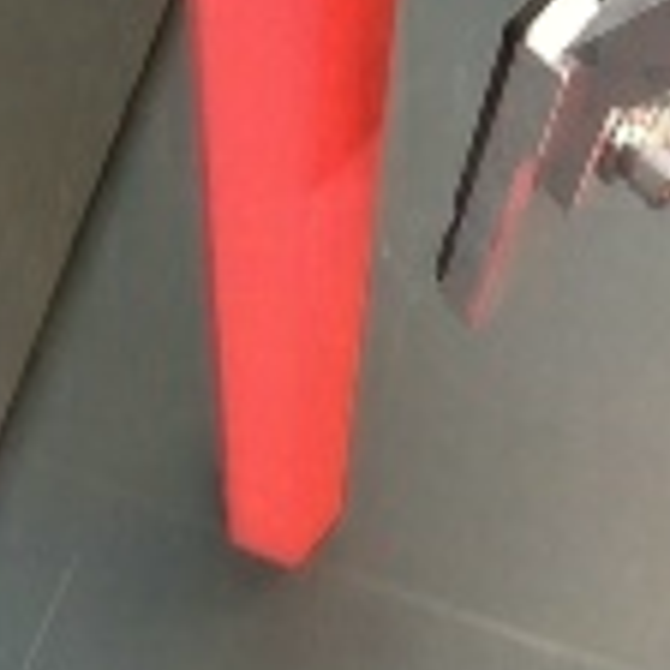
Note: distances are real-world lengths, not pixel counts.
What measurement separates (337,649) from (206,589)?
0.112ft

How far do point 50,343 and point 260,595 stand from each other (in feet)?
0.27

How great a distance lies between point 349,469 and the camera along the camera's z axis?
0.26m

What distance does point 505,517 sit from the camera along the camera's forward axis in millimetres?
254

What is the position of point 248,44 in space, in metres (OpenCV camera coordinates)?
(-0.012, -0.030, 0.125)

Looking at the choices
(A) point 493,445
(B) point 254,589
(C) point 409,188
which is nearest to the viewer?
(B) point 254,589

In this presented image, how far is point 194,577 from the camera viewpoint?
0.791ft

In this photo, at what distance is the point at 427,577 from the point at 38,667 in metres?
0.10

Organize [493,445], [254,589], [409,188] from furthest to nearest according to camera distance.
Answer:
[409,188], [493,445], [254,589]

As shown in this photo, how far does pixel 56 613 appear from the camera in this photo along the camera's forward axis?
9.25 inches

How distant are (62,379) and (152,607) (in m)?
0.06

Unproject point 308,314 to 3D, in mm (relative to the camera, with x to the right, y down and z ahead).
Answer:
(-5, -3, 170)

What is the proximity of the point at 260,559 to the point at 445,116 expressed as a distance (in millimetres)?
127

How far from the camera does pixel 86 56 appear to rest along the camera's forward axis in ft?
0.92

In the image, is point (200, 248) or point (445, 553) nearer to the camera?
point (445, 553)

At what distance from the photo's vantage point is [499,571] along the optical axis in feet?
0.81

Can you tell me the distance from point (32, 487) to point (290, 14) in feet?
0.52

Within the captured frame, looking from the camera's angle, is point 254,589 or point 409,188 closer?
point 254,589

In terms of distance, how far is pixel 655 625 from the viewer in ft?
0.81

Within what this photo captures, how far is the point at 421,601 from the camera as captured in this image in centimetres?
24.4

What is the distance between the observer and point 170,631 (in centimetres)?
23.6

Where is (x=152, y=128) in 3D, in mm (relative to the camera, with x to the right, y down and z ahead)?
(-60, -51, 299)
